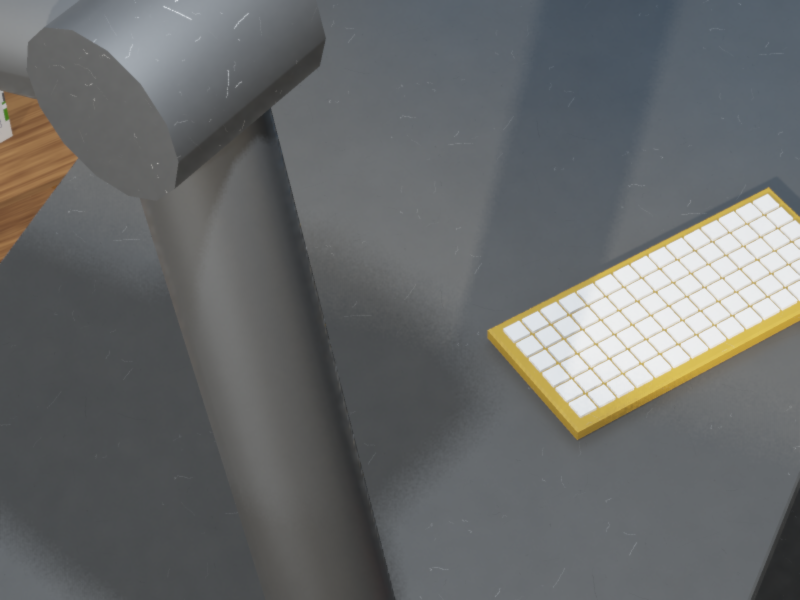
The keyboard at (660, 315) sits 1.90 meters from the camera.
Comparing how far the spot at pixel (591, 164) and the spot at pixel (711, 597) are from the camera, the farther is the spot at pixel (591, 164).
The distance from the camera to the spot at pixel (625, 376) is 1.86 meters.
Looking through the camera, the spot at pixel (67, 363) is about 1.90 meters away.
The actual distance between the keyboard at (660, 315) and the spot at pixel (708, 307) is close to 0.04 meters.
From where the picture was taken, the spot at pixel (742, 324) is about 1.90 meters away.
